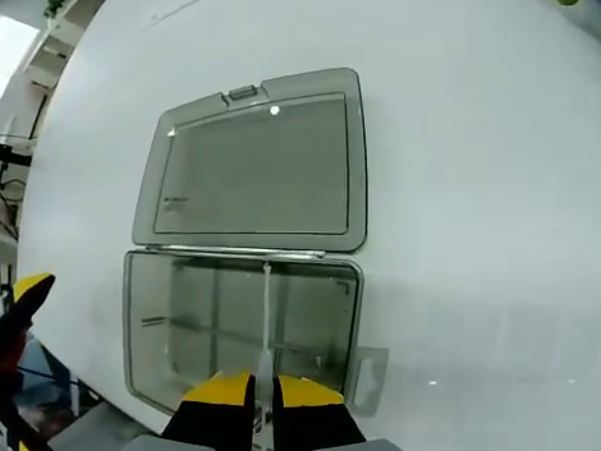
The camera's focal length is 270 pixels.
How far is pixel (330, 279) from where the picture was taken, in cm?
16.5cm.
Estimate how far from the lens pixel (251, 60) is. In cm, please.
21.7cm.
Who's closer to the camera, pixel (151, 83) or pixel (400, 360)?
Pixel (400, 360).
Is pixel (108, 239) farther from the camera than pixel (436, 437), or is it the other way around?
Pixel (108, 239).
